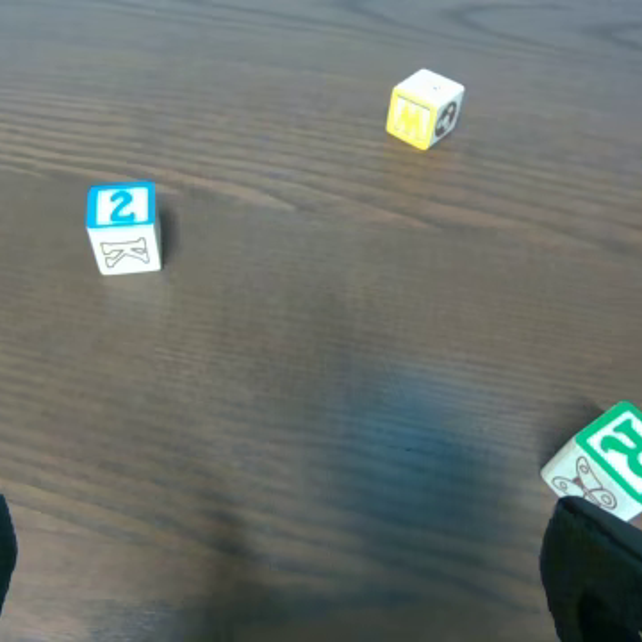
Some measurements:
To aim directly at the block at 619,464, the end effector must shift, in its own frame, down.
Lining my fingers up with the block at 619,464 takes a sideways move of 11.5 centimeters right.
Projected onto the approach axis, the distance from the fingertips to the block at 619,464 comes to 8.0 centimeters.
